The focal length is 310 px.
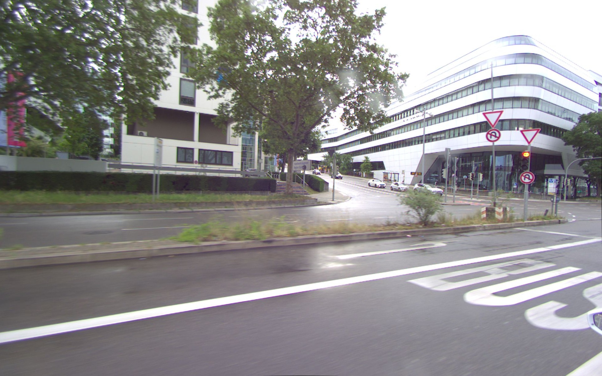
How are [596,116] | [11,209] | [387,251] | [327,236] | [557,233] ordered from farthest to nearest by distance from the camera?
[596,116] > [11,209] > [557,233] > [327,236] > [387,251]

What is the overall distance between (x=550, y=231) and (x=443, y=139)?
58769mm

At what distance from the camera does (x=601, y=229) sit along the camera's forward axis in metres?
12.6

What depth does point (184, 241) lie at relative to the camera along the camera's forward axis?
6910 mm

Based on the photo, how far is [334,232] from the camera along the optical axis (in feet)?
29.3

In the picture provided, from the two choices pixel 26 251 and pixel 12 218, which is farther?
pixel 12 218

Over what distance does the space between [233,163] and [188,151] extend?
5.15 meters

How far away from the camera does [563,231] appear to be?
11.8 meters

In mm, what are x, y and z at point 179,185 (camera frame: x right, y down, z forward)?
(-9860, -335, 24674)

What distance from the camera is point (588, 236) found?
10454mm

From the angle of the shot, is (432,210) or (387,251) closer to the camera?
(387,251)

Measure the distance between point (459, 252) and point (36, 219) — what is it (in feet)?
50.9

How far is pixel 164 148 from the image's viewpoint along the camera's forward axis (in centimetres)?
3320

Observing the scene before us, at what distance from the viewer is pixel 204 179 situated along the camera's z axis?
25.7 metres

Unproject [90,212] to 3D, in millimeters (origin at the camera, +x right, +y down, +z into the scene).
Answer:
(-10462, 1052, 15161)

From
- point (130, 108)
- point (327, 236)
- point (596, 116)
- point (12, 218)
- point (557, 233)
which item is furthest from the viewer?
point (596, 116)

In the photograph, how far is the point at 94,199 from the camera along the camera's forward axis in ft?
53.0

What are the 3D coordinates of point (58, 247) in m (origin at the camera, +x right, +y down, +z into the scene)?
(-4.99, 1.12, 6.30)

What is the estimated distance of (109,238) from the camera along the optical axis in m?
8.42

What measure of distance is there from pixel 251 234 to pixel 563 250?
26.8ft

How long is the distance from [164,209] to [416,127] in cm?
6855

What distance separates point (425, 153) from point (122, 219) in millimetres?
71953
